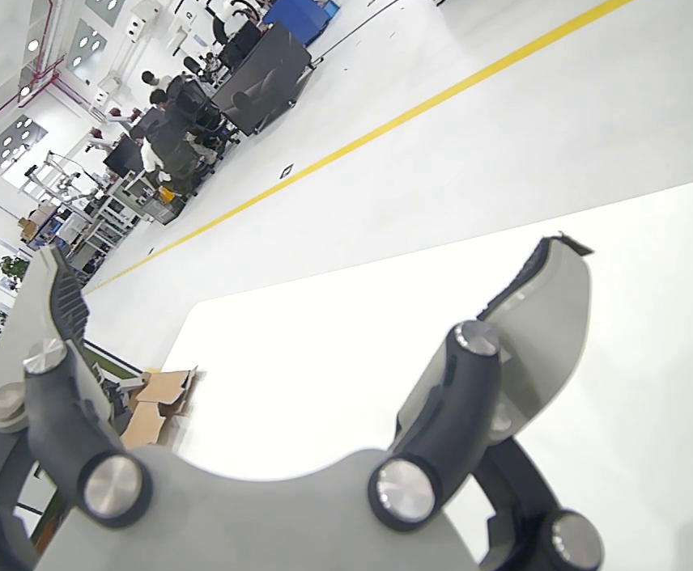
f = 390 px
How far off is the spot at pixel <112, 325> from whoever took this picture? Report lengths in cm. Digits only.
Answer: 360.5
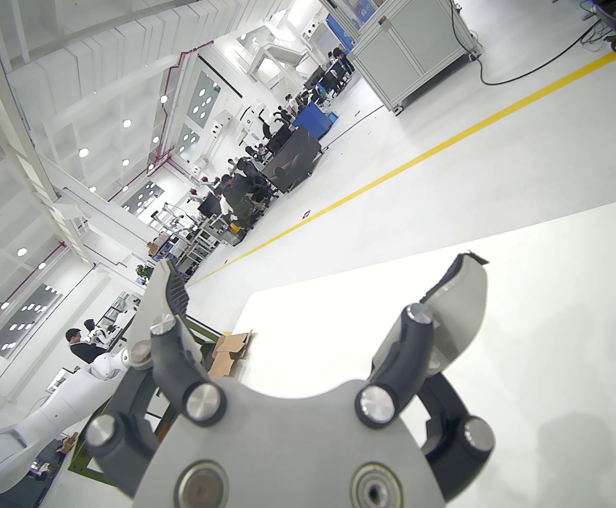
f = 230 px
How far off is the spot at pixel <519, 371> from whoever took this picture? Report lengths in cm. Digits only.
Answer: 20.5
